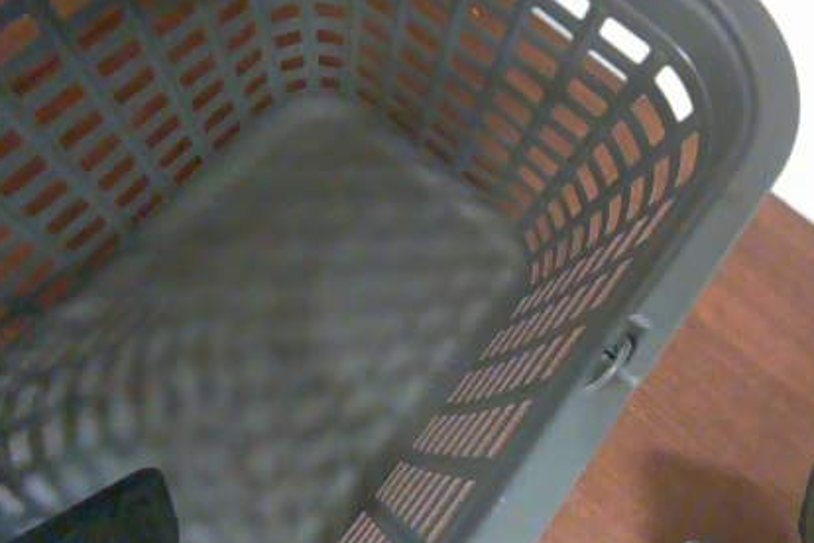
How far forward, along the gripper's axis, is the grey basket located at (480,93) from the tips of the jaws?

342 millimeters

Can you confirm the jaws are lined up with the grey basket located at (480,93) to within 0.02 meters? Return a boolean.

true

